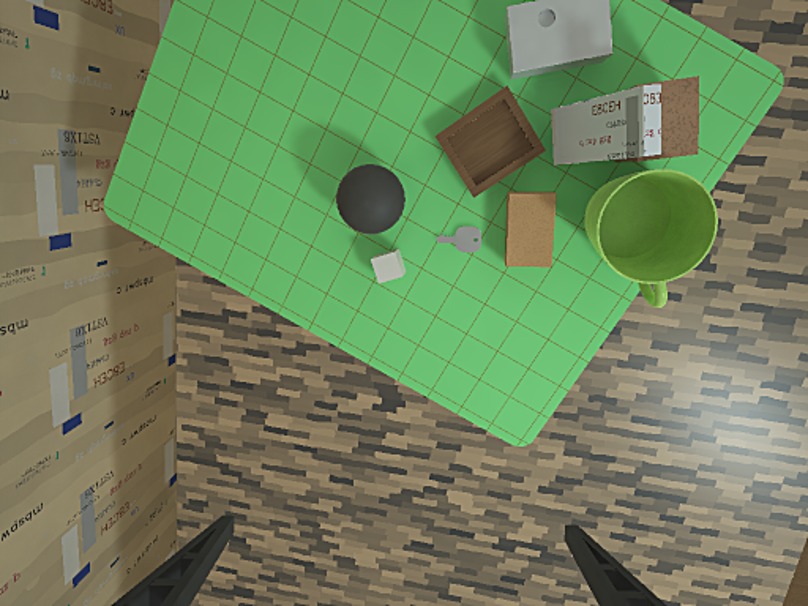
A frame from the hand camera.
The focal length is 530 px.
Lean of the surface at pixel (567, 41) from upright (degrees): 90
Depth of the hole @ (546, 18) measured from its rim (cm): 0.7
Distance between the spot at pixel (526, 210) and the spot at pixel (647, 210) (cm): 11.6
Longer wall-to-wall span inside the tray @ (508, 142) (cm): 6.3
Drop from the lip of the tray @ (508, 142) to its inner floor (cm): 0.8
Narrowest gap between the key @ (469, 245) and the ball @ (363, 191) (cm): 4.6
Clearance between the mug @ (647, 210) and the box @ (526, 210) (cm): 2.9
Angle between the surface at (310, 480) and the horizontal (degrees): 0
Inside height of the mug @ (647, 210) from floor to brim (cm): 8.2
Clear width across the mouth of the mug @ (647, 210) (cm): 8.9
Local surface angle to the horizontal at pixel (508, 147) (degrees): 0
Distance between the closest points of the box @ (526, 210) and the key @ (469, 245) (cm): 2.4
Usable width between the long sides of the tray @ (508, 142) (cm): 5.3
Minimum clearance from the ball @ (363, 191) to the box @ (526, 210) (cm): 9.8
